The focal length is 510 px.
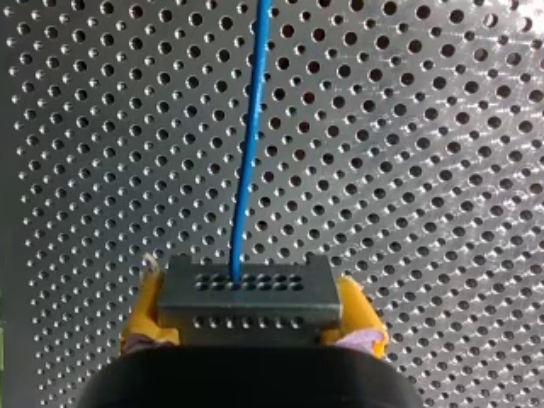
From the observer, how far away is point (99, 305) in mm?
436

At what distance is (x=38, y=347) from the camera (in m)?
0.463

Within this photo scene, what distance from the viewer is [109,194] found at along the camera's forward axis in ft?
1.287

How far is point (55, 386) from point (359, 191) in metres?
0.347

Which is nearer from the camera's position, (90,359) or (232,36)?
(232,36)

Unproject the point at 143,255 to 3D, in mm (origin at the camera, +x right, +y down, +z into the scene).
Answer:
(-105, 42, 413)

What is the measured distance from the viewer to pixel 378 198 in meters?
0.374

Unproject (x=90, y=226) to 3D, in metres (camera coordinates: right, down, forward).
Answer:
(-0.146, 0.018, 0.405)

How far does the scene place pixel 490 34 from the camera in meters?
0.324

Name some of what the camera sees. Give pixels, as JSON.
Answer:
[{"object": "blue cable", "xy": [245, 170]}, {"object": "dark grey connector", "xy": [249, 289]}]

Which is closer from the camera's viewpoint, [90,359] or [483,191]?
[483,191]

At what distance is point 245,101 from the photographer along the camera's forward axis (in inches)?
13.84

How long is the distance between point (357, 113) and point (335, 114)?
0.048ft

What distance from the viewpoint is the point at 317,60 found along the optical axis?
0.338m

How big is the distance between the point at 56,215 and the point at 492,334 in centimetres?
35.7

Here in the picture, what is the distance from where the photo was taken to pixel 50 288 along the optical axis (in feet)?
1.424

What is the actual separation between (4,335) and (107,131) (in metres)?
0.235

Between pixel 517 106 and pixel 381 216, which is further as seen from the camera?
pixel 381 216
